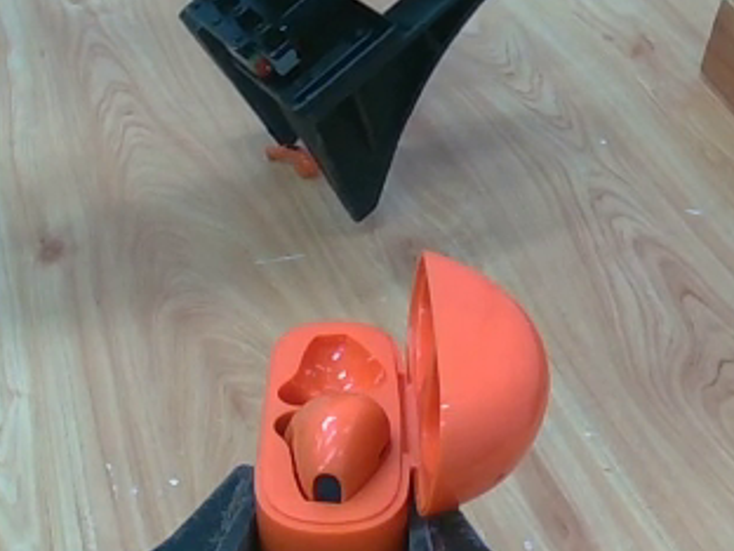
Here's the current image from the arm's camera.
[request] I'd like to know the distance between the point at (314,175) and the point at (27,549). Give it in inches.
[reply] around 8.9 inches
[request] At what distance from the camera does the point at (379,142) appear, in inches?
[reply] around 15.6 inches
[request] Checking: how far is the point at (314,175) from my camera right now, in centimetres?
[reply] around 46.1 centimetres
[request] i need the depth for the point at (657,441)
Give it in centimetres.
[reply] around 34.9 centimetres
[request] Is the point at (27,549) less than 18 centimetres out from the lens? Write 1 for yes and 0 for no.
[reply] 0
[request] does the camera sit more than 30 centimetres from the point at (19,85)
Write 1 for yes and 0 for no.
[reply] 1
